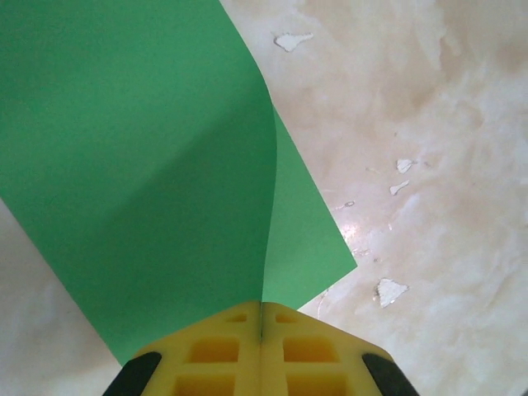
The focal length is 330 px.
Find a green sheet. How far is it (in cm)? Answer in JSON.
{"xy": [157, 181], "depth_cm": 11.8}
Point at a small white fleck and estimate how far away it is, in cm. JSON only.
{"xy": [394, 189], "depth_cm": 14.5}
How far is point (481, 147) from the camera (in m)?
0.157
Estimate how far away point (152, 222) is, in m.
0.118
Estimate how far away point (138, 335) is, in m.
0.119
